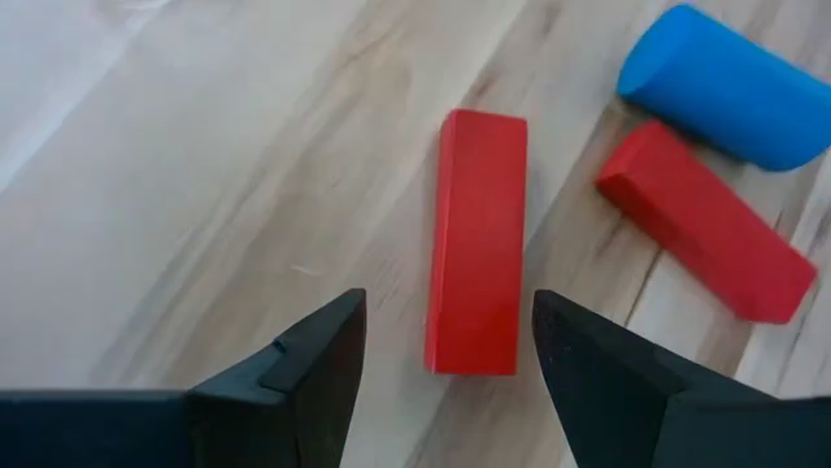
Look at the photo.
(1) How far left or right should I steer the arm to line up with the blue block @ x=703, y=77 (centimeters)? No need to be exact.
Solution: Right: 8 centimeters.
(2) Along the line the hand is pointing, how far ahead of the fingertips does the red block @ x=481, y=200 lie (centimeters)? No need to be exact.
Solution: 2 centimeters.
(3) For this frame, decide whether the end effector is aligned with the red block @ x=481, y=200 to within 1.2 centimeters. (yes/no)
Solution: No.
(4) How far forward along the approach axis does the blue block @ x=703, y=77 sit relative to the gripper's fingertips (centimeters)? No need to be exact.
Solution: 4 centimeters.
